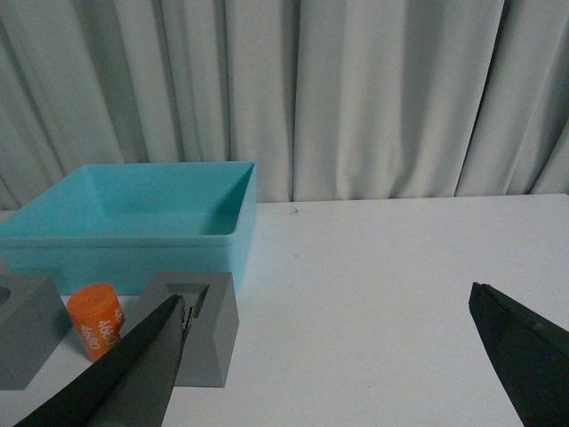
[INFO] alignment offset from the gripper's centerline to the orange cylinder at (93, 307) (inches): left 8 / down 7
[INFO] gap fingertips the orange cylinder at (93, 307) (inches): 13
